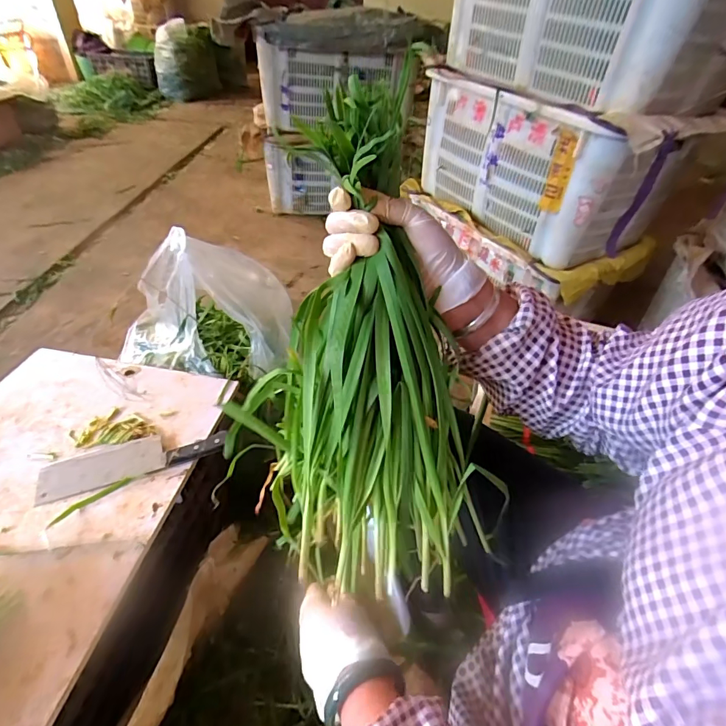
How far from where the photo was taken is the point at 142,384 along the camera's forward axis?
787mm

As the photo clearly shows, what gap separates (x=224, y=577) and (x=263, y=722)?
21.2 centimetres

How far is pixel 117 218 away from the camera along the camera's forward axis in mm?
2172

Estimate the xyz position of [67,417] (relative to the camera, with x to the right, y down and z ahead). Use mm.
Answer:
(-502, 93, 727)

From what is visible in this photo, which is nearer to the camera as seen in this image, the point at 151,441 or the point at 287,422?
the point at 287,422

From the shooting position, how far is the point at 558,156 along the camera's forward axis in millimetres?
1049

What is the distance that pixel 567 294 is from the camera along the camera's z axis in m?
1.21

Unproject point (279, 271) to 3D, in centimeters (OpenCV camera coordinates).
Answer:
(-36.5, -39.7, 186.2)

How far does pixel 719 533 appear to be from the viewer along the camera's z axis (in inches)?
8.74

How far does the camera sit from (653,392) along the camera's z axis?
0.31m

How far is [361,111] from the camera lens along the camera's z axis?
326mm

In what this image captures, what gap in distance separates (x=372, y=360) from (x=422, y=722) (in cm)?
27.2

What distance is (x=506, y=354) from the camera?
0.37 m

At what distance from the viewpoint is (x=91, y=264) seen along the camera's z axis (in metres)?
1.80

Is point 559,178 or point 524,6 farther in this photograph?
point 524,6

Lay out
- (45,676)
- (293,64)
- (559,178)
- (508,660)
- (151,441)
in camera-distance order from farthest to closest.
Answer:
(293,64) > (559,178) > (151,441) > (45,676) > (508,660)

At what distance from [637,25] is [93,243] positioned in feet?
6.92

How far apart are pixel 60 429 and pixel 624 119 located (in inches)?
49.82

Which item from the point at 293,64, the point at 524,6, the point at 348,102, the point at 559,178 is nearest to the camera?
the point at 348,102

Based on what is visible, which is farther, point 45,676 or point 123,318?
point 123,318

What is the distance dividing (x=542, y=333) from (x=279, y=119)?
2094 millimetres

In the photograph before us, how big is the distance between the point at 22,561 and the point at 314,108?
2.15 m

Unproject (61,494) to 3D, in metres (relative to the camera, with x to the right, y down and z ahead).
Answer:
(-0.439, 0.192, 0.622)
